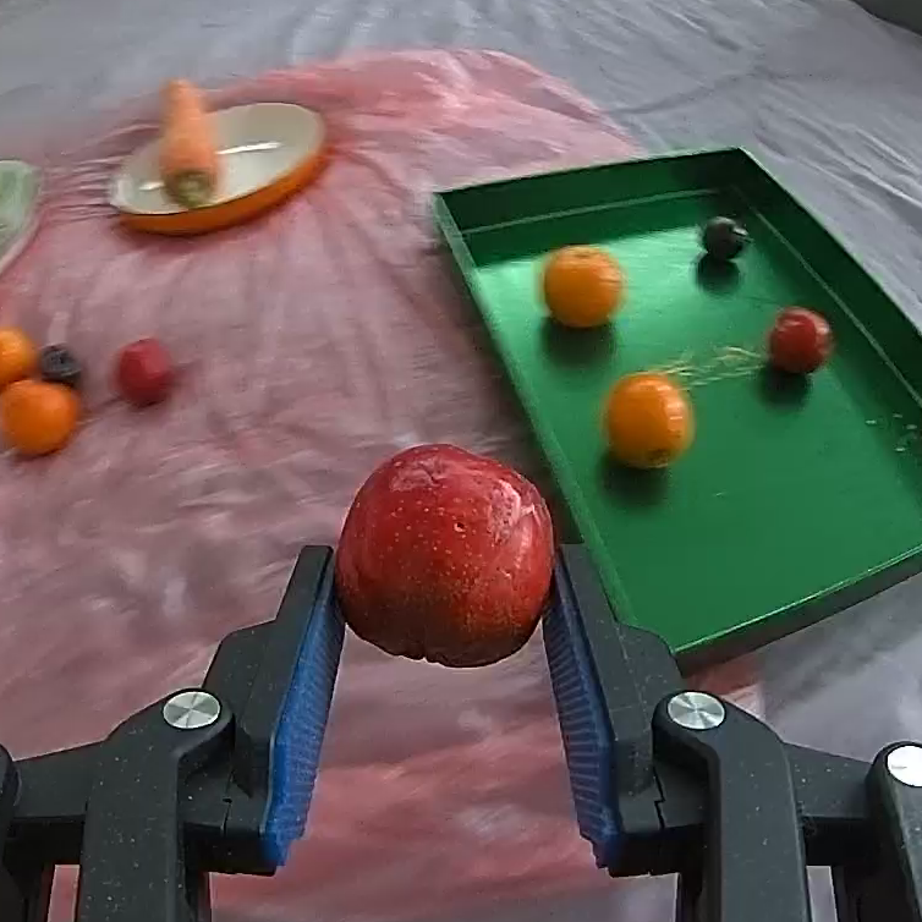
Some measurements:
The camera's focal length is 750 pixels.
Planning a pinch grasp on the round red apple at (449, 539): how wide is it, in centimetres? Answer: roughly 3.1 centimetres
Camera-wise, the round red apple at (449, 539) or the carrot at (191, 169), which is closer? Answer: the round red apple
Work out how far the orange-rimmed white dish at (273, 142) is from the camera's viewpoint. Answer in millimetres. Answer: roughly 558 millimetres
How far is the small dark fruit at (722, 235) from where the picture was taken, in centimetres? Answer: roughly 41.4 centimetres
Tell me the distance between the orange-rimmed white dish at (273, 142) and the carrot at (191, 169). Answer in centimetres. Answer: roughly 9.2 centimetres
